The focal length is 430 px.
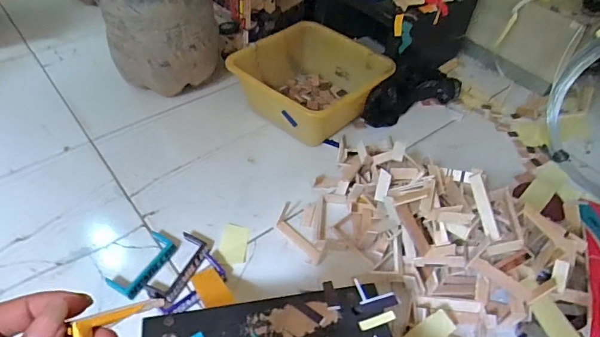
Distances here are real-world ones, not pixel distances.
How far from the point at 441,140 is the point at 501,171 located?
0.129 metres

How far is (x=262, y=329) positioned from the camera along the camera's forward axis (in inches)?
19.00

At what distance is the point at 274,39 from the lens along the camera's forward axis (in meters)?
0.923

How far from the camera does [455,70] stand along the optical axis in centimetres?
105.4

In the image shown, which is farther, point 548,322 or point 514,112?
point 514,112

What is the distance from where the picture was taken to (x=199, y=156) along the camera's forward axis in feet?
2.711

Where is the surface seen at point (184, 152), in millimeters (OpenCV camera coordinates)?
(-226, -32, 841)

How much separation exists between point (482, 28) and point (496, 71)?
112 millimetres

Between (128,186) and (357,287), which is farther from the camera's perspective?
(128,186)

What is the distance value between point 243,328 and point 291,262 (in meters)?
0.211

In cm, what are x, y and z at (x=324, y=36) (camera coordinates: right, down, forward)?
(5.5, -29.2, 94.7)

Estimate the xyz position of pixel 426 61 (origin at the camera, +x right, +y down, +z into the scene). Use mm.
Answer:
(277, -234, 934)

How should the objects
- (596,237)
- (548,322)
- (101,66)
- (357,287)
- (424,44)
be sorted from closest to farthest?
(357,287)
(548,322)
(596,237)
(424,44)
(101,66)

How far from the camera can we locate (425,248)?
636 millimetres

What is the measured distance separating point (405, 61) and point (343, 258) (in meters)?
0.452

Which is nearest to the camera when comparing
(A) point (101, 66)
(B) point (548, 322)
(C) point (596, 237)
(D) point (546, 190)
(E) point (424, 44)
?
(B) point (548, 322)

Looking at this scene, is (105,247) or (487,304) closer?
(487,304)

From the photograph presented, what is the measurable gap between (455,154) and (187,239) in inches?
21.44

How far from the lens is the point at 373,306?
0.504 m

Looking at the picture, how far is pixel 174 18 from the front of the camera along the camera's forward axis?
31.76 inches

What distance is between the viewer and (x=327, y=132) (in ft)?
2.784

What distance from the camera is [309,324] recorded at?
48.9 centimetres

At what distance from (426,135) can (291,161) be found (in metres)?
0.295
